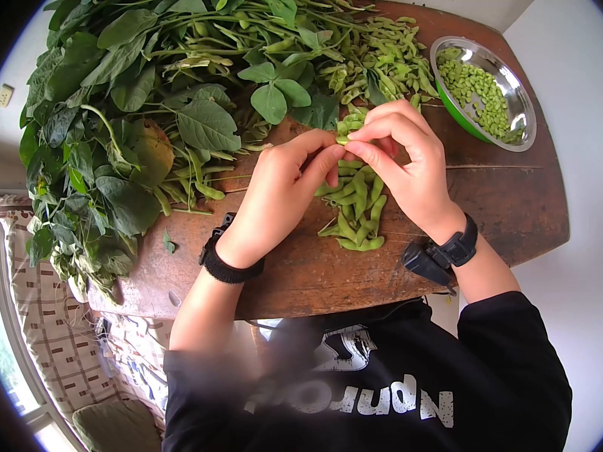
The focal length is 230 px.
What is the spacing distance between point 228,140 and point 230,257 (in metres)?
0.152

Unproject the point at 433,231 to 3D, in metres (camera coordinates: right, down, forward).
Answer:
(0.136, 0.006, 0.212)

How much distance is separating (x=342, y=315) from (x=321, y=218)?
0.204 metres

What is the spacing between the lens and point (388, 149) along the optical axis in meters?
0.203

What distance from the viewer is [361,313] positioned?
0.382 meters

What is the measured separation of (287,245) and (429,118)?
28.3 cm

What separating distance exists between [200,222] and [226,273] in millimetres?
139

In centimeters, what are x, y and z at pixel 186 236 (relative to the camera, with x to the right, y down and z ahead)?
(-16.8, 1.6, 30.7)

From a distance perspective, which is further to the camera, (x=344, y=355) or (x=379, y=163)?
(x=344, y=355)

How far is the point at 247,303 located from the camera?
297 mm

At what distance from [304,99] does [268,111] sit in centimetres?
4.6

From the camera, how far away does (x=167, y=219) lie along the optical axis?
31.0cm

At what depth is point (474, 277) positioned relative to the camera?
0.219m

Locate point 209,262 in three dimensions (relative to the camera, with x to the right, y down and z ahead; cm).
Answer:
(-8.6, 3.3, 20.2)

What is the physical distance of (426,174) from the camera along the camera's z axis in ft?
0.555

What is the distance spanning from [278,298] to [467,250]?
23.7 centimetres

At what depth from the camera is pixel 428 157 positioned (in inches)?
6.29

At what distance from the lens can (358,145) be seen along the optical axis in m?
0.189

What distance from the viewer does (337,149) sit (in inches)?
7.79
